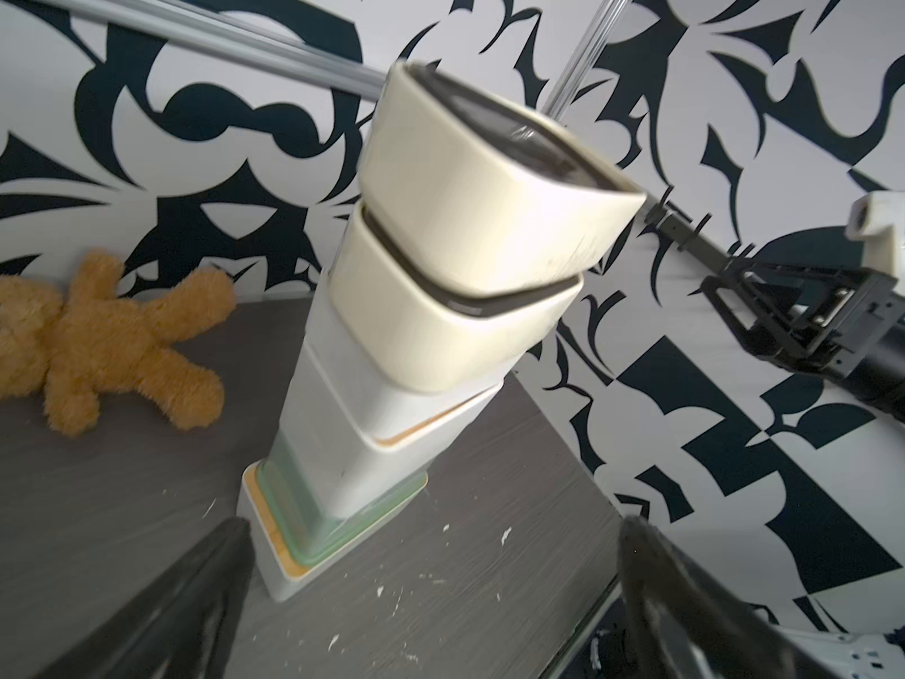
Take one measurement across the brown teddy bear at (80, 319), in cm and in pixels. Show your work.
Actual span ≈ 21.3 cm
Edges: (67, 434), (89, 253)
Span in the image = sqrt((89 - 67)^2 + (434 - 253)^2) = 182 px
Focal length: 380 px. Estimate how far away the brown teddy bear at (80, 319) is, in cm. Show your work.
Depth = focal length * actual span / span in the image = 380 * 21.3 / 182 = 44.5 cm
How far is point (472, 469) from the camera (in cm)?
69.4
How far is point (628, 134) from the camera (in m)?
0.760
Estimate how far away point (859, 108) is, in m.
0.532
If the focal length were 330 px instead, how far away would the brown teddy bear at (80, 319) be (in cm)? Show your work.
Depth = focal length * actual span / span in the image = 330 * 21.3 / 182 = 38.6 cm
